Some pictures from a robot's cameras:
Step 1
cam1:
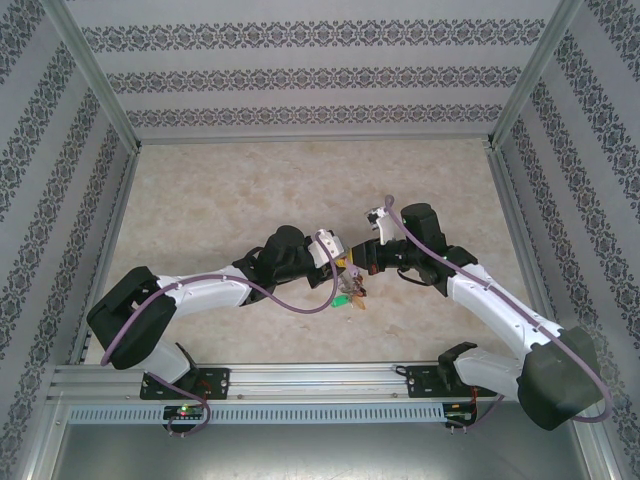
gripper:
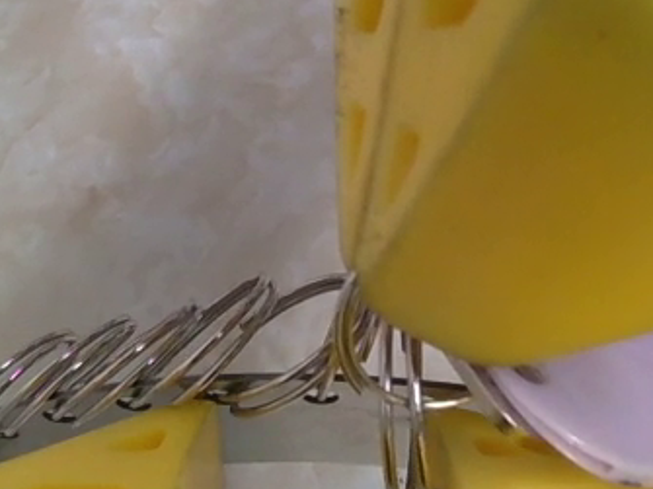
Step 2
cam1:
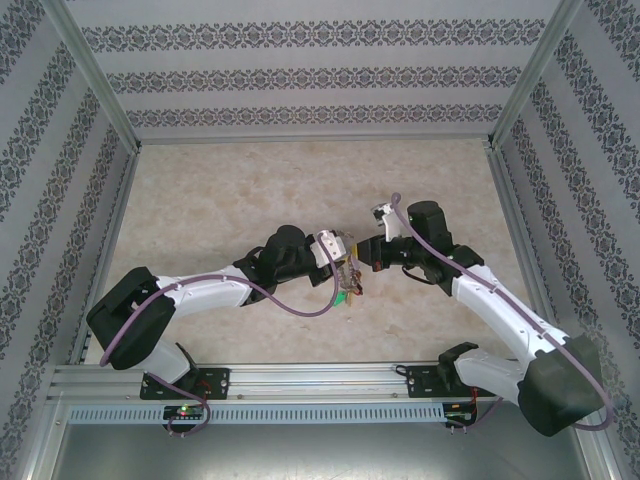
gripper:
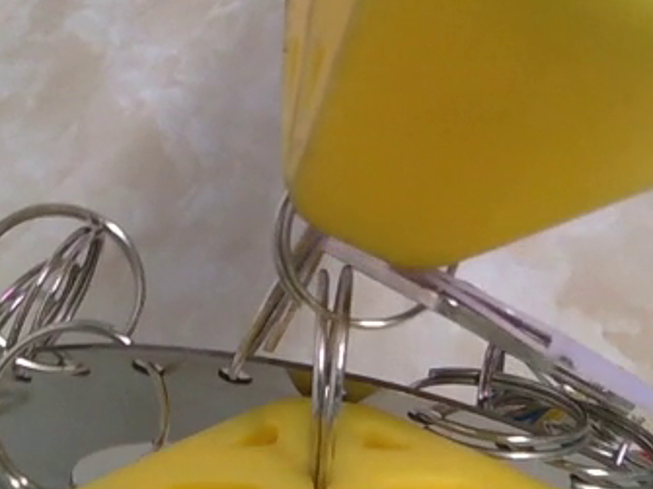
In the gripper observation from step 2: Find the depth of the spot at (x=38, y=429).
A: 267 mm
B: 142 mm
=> B
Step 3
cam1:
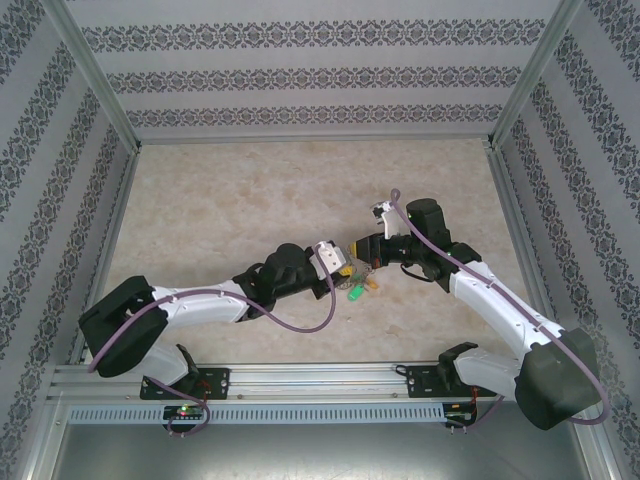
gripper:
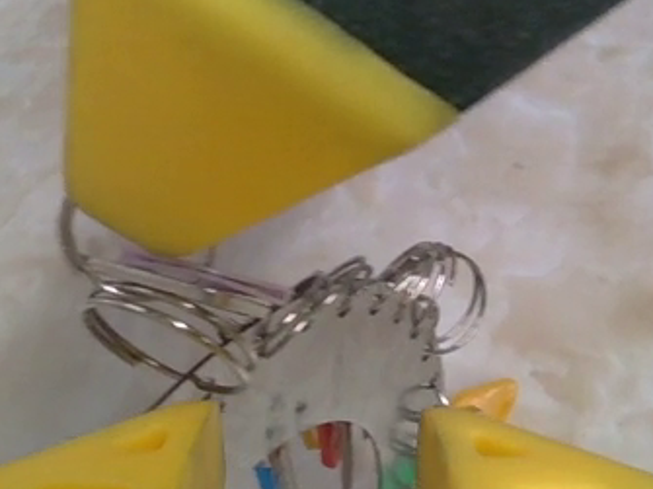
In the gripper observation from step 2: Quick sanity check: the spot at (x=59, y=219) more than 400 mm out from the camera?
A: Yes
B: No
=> B
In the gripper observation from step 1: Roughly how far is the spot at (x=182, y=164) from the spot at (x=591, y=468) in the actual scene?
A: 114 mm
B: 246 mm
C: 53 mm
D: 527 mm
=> B
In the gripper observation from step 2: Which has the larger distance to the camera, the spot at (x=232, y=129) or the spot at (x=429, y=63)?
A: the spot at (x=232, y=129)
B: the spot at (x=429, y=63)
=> A
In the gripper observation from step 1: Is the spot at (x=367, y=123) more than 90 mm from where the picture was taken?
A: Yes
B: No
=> B
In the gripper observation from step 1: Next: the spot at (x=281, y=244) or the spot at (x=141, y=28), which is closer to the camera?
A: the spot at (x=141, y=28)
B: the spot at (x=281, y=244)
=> B
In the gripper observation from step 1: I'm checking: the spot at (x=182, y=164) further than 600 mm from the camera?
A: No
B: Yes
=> A
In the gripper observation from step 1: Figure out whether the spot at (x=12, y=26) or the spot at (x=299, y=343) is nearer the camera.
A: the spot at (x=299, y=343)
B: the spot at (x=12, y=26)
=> A
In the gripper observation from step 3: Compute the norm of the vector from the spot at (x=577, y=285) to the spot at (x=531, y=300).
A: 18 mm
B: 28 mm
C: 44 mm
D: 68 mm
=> A
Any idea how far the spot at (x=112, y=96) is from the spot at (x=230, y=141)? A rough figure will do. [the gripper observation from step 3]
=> 11 mm
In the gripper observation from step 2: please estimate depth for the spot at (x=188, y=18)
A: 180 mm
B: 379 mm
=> B
